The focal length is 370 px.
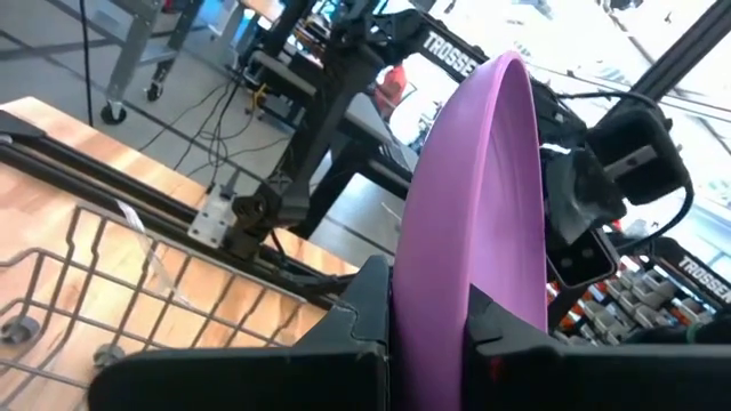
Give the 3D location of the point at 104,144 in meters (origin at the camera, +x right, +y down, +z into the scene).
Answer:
(-0.456, -0.112, 0.633)

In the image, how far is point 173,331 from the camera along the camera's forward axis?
17.67 inches

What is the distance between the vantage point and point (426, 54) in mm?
425

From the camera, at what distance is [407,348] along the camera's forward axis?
0.07 metres

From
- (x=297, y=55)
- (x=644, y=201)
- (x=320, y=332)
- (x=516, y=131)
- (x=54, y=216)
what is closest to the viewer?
(x=320, y=332)

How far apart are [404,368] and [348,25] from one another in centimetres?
46.3

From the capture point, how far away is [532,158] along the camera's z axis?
198 mm

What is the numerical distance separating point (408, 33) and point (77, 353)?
49.2 cm

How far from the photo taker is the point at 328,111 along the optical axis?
0.51 m

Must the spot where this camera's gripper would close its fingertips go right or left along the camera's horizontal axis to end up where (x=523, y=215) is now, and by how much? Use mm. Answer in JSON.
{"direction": "right", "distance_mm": 76}

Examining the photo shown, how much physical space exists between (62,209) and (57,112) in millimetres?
247

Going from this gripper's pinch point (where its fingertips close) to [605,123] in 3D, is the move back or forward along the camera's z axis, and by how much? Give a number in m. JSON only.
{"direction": "forward", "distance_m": 0.142}

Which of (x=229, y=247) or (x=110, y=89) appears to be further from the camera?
(x=110, y=89)

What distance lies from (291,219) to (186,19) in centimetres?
234.3

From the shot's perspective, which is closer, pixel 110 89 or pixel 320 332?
pixel 320 332

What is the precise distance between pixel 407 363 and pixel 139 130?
2404mm

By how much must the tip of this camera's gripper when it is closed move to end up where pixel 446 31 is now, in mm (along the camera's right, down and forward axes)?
(77, -219, 304)

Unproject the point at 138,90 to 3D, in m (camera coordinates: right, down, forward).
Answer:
(-1.463, -0.754, 2.337)

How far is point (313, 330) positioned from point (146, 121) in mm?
2512

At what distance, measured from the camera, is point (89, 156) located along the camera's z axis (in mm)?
567

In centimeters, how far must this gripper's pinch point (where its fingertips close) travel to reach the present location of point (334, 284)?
55.5

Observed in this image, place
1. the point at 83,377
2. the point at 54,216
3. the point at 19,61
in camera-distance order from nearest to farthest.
the point at 83,377 < the point at 54,216 < the point at 19,61

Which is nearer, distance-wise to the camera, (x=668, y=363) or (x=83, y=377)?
(x=668, y=363)

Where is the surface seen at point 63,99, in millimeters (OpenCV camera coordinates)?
(-1562, -559, 1875)

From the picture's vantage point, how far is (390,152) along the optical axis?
1.22m

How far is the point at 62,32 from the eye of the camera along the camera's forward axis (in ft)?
7.97

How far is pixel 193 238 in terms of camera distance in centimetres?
56.8
